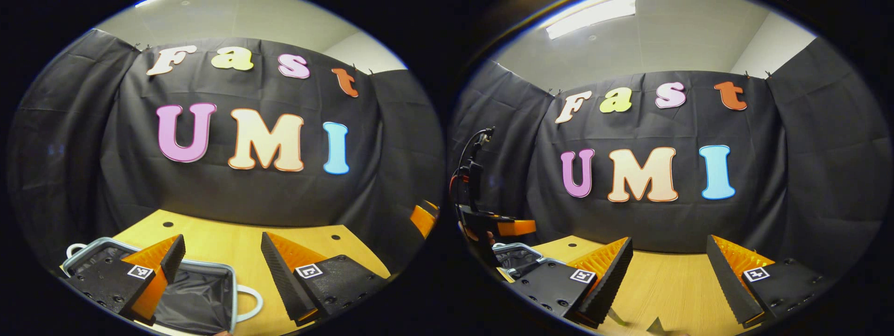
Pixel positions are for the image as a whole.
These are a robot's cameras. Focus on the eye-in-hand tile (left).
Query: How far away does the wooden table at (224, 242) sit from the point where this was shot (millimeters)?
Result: 529
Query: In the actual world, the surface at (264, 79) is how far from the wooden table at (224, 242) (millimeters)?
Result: 847
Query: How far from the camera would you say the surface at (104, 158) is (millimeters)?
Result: 696
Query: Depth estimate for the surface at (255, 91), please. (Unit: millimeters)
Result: 591
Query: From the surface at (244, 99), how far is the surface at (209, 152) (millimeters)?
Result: 324
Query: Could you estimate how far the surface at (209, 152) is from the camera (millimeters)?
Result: 649
